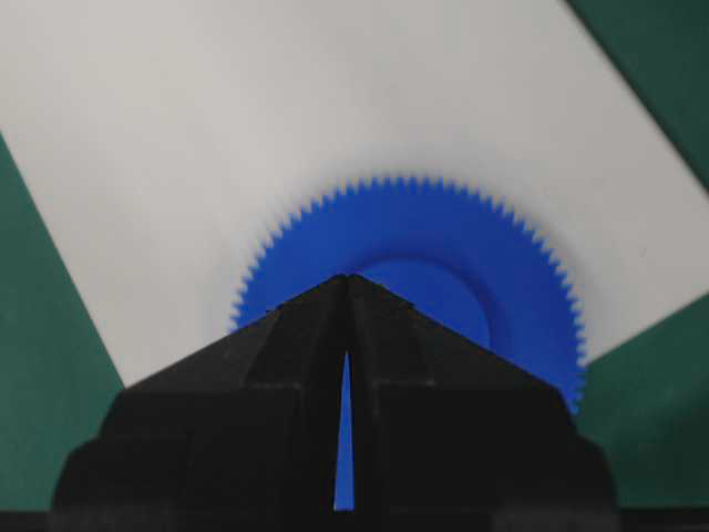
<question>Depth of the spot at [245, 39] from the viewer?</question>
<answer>11.2 inches</answer>
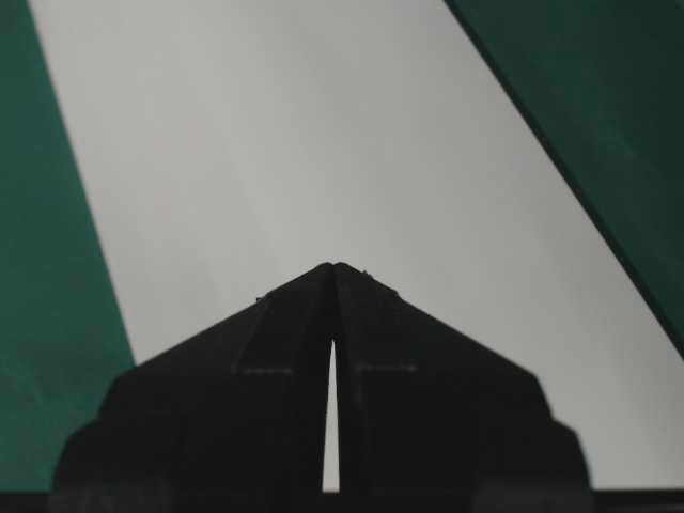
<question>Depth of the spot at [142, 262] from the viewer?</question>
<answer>14.1 inches</answer>
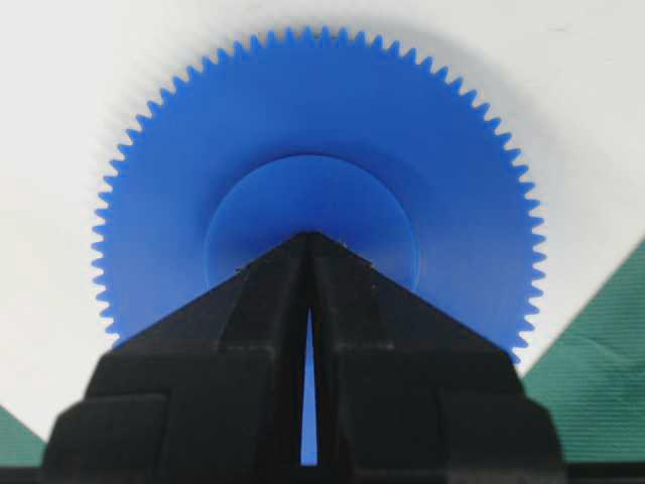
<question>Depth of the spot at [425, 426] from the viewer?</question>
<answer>2.7 inches</answer>
